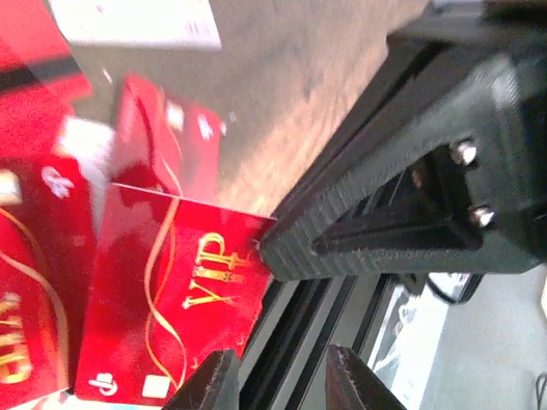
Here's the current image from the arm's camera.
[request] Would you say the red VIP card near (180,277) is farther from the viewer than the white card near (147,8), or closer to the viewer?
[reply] closer
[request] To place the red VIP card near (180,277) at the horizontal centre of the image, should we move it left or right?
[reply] right
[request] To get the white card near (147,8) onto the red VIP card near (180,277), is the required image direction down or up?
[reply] down
